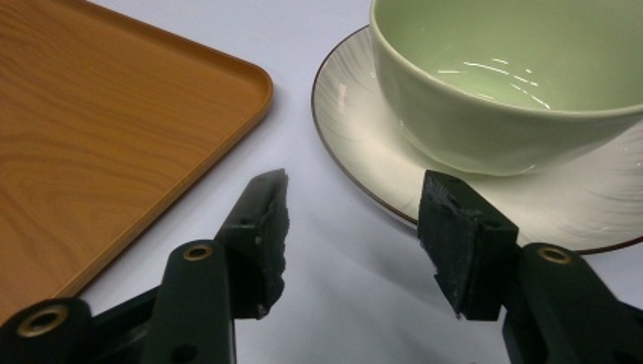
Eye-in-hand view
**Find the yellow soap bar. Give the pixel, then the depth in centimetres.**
no yellow soap bar visible

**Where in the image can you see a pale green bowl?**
(493, 84)

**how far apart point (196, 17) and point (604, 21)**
approx. 30.0 cm

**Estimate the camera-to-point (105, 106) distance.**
approx. 22.7 cm

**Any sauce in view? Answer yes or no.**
no

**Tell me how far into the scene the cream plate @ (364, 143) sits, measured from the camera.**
approx. 18.6 cm

